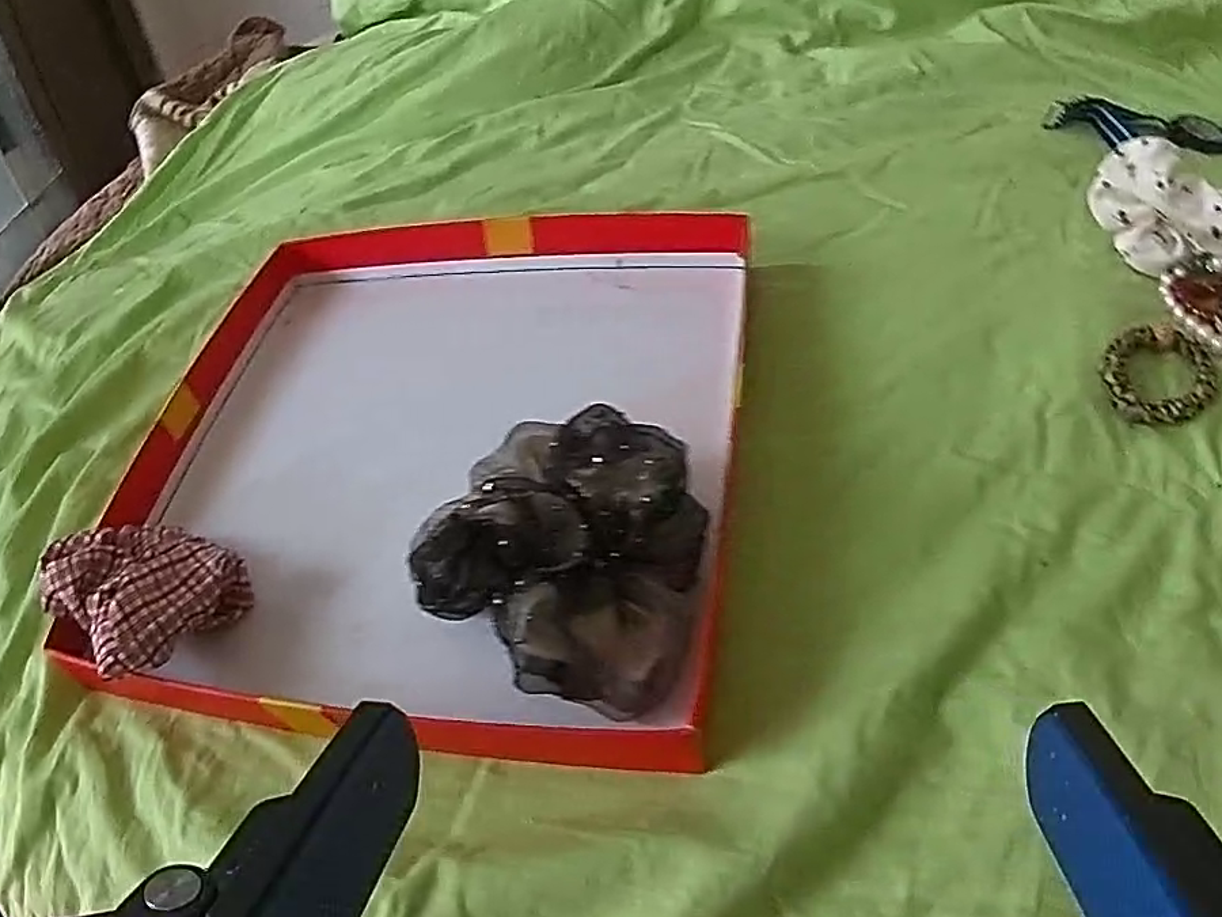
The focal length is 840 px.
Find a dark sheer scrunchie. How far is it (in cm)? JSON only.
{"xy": [570, 553], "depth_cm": 23.8}
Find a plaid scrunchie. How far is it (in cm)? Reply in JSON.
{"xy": [143, 594], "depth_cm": 23.9}
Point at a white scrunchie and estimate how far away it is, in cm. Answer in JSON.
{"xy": [1168, 207], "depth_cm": 33.8}
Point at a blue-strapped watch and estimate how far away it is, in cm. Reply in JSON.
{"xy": [1195, 121], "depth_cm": 48.0}
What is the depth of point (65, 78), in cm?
78.0
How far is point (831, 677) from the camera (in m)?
0.252
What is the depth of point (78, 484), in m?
0.323
